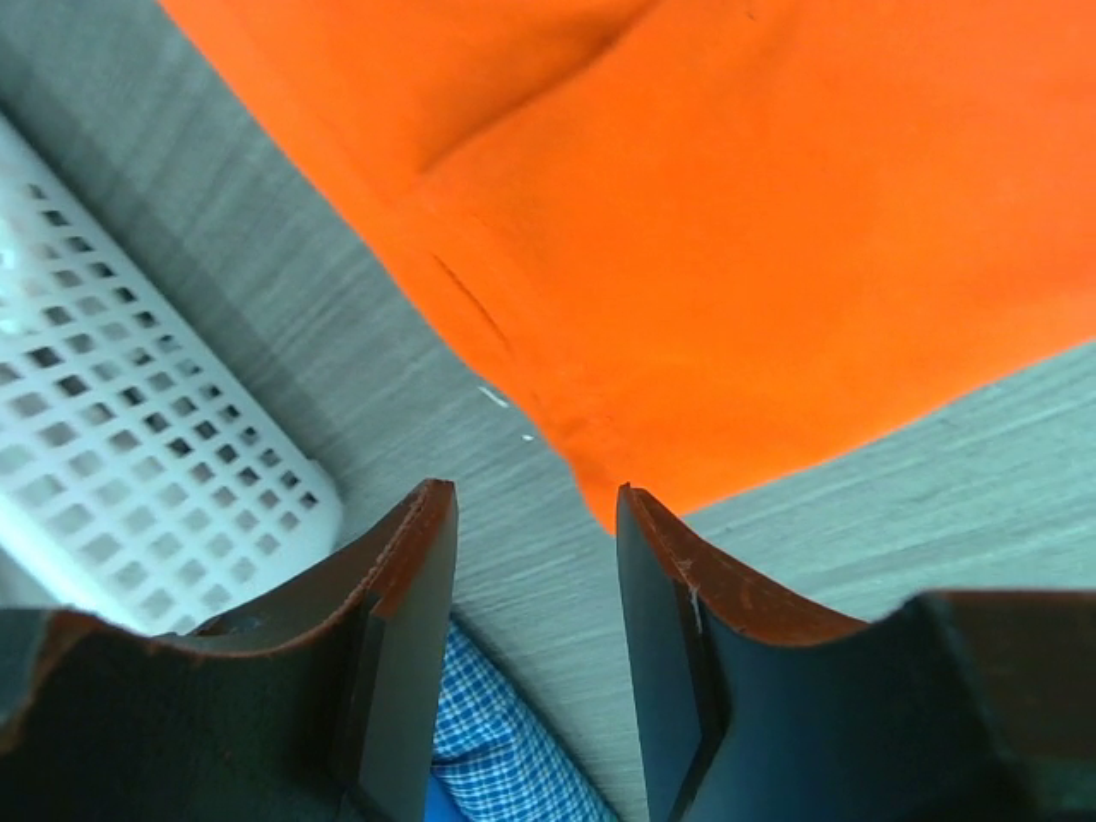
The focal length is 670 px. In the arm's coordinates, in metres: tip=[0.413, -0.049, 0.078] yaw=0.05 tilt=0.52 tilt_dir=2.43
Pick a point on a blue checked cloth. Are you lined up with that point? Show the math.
Blue checked cloth: pixel (504, 771)
Going straight down, the gripper lands at: (611, 384)
Error right in the image ≈ -0.029 m
Error up in the image ≈ -0.171 m
Image right, in the arm's axes = (cos(yaw), sin(yaw)) = (cos(0.05), sin(0.05)) = (0.999, 0.050)
Image up, in the arm's axes = (-sin(yaw), cos(yaw)) = (-0.050, 0.999)
Move = error right × image right + error up × image up = -0.029 × (0.999, 0.050) + (-0.171) × (-0.050, 0.999) = (-0.020, -0.172) m
Goal = tip + move = (0.413, -0.049) + (-0.020, -0.172) = (0.393, -0.221) m
Length of the move = √((-0.020)² + (-0.172)²) = 0.173 m
Lined up (within 0.02 m)? 0.173 ≥ 0.02, so no
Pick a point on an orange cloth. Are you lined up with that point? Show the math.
Orange cloth: pixel (732, 235)
Going straight down, the gripper lands at: (611, 384)
Error right in the image ≈ 0.028 m
Error up in the image ≈ 0.047 m
Image right, in the arm's axes = (cos(yaw), sin(yaw)) = (cos(0.05), sin(0.05)) = (0.999, 0.050)
Image up, in the arm's axes = (-sin(yaw), cos(yaw)) = (-0.050, 0.999)
Move = error right × image right + error up × image up = 0.028 × (0.999, 0.050) + 0.047 × (-0.050, 0.999) = (0.026, 0.048) m
Goal = tip + move = (0.413, -0.049) + (0.026, 0.048) = (0.439, -0.001) m
Length of the move = √(0.026² + 0.048²) = 0.055 m
Lined up (within 0.02 m)? 0.055 ≥ 0.02, so no
